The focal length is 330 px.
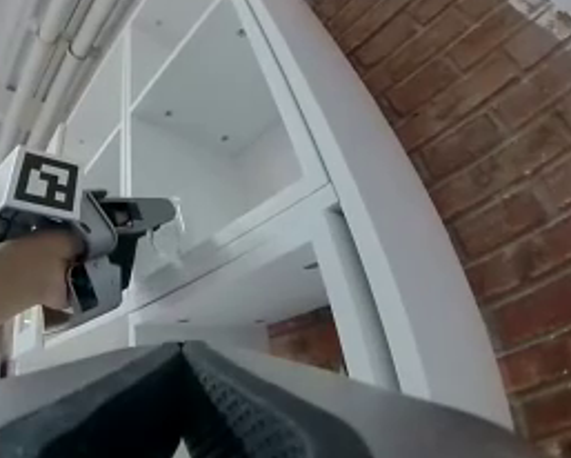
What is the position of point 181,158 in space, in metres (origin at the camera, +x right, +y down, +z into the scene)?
(-0.173, -0.117, 0.536)

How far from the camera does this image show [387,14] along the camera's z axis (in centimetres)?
56.7

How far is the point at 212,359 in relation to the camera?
101 mm

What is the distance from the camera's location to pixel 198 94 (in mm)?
496

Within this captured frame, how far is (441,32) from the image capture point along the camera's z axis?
0.503 m

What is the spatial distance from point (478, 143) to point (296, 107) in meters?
0.332

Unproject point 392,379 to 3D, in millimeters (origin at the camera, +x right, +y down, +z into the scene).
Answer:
(63, 84, 193)

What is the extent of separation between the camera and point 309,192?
0.237 m

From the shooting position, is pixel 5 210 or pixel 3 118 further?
pixel 3 118

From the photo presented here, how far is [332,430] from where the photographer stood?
7.0cm

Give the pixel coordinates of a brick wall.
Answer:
(514, 190)

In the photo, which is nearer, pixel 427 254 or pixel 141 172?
pixel 427 254

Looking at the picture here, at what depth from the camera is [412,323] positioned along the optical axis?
18.9 centimetres

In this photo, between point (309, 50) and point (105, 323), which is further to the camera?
point (105, 323)

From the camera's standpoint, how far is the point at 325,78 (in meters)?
0.318

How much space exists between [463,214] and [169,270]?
1.273ft

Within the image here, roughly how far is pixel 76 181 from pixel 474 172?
49.2 centimetres

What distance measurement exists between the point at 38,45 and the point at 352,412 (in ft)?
5.510
